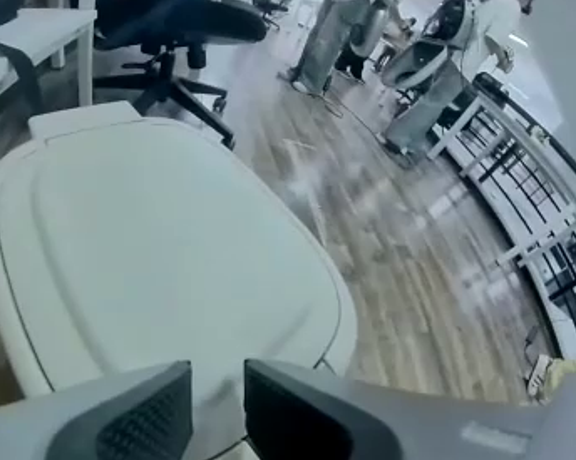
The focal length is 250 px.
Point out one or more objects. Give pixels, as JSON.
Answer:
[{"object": "black office chair", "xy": [169, 0]}]

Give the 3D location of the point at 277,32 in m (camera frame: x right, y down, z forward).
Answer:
(0.008, -3.155, 3.567)

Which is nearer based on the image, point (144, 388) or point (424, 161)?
point (144, 388)

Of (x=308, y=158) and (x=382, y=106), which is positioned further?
(x=382, y=106)

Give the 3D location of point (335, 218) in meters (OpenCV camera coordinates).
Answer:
(0.176, -0.043, 0.964)

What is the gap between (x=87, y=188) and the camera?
0.126 metres

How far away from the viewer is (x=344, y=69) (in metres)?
3.045

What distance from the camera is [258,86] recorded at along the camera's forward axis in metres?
1.495

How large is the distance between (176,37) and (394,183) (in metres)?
1.297

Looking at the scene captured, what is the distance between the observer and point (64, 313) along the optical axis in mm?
92

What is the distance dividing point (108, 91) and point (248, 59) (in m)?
1.380

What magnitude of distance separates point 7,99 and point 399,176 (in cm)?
201.1

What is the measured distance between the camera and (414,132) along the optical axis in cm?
175.2

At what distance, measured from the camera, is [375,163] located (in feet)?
4.983

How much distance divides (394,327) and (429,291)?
1.036ft

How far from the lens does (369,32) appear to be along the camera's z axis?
1.521m

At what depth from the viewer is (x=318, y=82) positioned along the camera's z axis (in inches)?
70.61

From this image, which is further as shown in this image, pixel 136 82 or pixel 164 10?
pixel 136 82
